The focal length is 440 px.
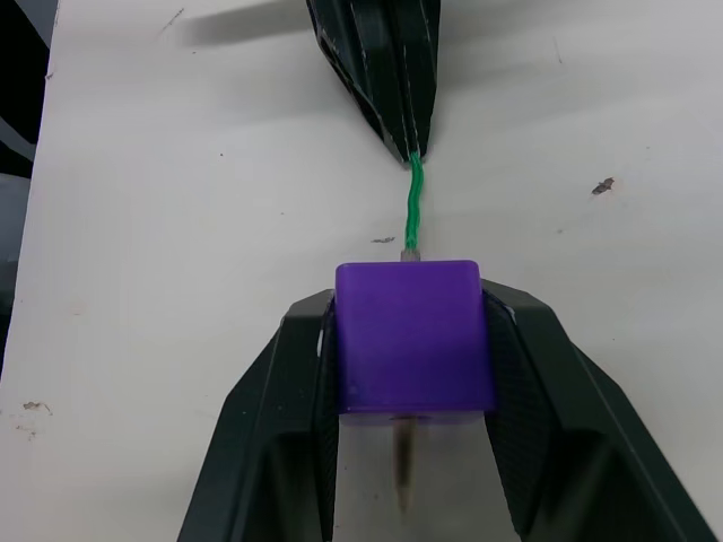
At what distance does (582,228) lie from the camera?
4.64 inches

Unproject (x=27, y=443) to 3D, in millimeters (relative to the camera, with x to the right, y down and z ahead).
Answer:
(-79, 42, 103)

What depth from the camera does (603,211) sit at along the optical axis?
11.9 cm

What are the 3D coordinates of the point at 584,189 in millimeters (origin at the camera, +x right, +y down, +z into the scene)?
(62, -22, 122)

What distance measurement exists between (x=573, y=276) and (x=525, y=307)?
0.046m

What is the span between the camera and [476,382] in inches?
2.98

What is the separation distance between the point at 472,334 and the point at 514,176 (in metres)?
0.064

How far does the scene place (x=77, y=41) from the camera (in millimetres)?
158

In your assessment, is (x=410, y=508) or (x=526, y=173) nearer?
(x=410, y=508)

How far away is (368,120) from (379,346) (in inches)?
2.93

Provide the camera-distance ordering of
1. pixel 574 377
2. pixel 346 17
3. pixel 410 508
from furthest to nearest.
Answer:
pixel 346 17, pixel 410 508, pixel 574 377

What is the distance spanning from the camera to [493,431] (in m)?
0.081

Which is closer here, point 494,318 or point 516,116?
point 494,318

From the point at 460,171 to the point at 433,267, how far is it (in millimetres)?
53

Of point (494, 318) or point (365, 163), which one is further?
point (365, 163)

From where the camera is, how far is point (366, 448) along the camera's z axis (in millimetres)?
94

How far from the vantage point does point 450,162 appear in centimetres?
12.9

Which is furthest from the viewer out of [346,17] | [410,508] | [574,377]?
[346,17]

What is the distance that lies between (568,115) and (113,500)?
15.8cm

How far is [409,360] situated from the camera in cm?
7.8

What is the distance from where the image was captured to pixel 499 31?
0.147 meters

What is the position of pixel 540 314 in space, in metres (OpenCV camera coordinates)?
(0.030, 0.008, 0.074)
